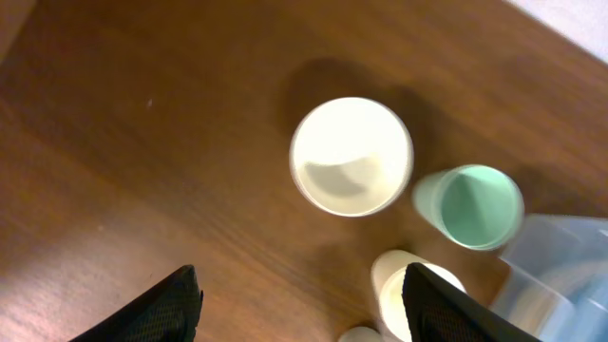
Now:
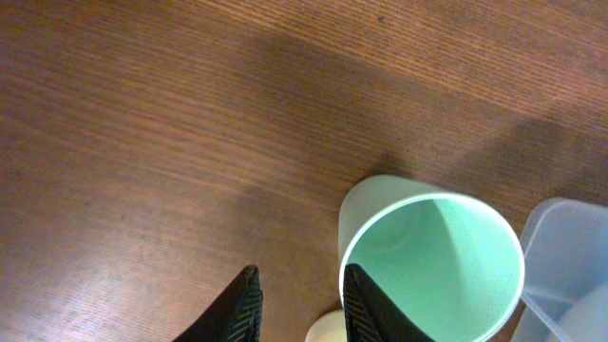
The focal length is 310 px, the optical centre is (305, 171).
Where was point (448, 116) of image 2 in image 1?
[485, 153]
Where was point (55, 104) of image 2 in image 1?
[281, 90]
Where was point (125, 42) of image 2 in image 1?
[330, 70]
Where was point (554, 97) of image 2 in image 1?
[542, 158]
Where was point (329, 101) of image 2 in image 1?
[425, 128]
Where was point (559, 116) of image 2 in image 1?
[543, 169]
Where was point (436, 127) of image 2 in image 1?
[477, 157]
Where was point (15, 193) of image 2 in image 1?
[239, 130]
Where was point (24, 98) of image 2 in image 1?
[266, 82]
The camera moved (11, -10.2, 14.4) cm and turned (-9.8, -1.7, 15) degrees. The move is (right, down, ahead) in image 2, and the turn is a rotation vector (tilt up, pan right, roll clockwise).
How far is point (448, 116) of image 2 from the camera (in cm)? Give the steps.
In image 1: (485, 153)
Lens distortion: small
With the camera's turn undone = (485, 153) rotated by (9.8, 1.7, -15) degrees = (486, 48)
Shift in y = 48 - 116 = -68 px
Pixels from centre = 48 - 171 = -123 px
Depth = (focal length · move down - pixels from centre · move ahead) / shift = (310 · (-10.2) - (-123) · 14.4) / (-68) = (-3162 - (-1771.2)) / (-68) = -1390.8 / (-68) = 20.5 cm
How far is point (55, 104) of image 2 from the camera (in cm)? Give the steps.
In image 1: (281, 90)
Lens distortion: small
With the camera's turn undone = (281, 90) rotated by (9.8, 1.7, -15) degrees = (261, 40)
Shift in x = 261 - 55 = 206 px
Pixels from centre = 261 - 305 = -44 px
Depth = (focal length · move right - pixels from centre · move ahead) / shift = (310 · 11 - (-44) · 14.4) / 206 = (3410 - (-633.6)) / 206 = 4043.6 / 206 = 19.6 cm
